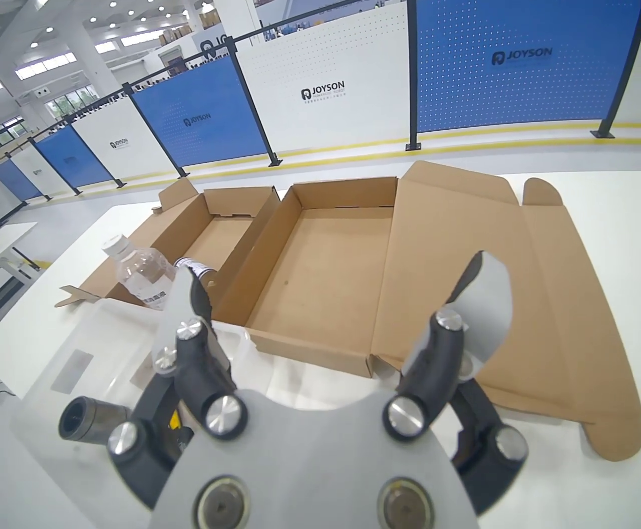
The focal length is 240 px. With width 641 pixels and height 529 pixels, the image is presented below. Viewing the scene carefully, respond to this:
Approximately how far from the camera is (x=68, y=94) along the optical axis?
12.535 ft

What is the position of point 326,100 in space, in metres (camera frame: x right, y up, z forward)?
(0.058, 1.387, 2.122)

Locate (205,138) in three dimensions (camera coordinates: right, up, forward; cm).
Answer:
(-134.8, 137.6, 276.5)

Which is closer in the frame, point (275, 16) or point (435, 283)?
point (435, 283)

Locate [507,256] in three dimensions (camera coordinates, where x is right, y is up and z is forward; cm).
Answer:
(25.4, -0.2, 31.9)

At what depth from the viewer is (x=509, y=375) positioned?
22.8cm

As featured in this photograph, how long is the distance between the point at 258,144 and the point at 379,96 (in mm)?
1371

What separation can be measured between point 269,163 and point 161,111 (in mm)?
1356

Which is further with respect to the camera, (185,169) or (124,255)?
(185,169)

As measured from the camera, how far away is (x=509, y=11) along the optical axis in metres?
1.344

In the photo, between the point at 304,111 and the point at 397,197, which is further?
the point at 304,111

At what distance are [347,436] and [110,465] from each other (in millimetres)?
427

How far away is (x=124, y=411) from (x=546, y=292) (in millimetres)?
578

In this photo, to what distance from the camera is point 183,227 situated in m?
0.547

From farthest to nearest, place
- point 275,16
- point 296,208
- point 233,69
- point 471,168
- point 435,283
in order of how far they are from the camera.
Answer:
point 275,16 > point 233,69 > point 471,168 > point 296,208 > point 435,283

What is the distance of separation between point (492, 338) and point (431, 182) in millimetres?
383

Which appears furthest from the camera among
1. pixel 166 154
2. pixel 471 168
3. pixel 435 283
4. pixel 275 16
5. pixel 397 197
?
pixel 166 154

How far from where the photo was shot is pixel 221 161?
2.977 meters

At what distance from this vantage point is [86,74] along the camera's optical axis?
3.532 m

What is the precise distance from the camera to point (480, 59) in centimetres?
160.3

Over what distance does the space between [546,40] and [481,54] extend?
39.8cm

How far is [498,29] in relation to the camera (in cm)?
144.0

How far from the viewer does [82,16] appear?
3143 mm
